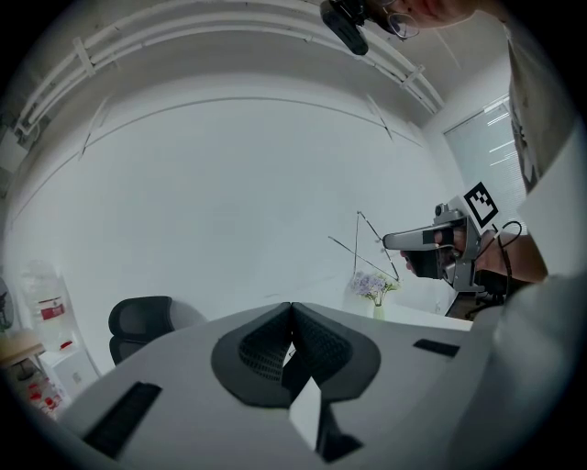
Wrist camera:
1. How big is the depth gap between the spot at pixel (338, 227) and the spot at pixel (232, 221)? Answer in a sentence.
The spot at pixel (338, 227) sits deeper in the scene than the spot at pixel (232, 221), by 123mm.
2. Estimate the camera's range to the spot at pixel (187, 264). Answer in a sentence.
In camera coordinates, the spot at pixel (187, 264) has a depth of 436mm.
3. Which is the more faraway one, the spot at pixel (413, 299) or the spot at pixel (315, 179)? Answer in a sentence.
Comparing the spot at pixel (413, 299) with the spot at pixel (315, 179), the object at greater depth is the spot at pixel (413, 299).
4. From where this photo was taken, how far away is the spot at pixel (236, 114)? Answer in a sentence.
In this image, the depth of the spot at pixel (236, 114) is roughly 545mm.
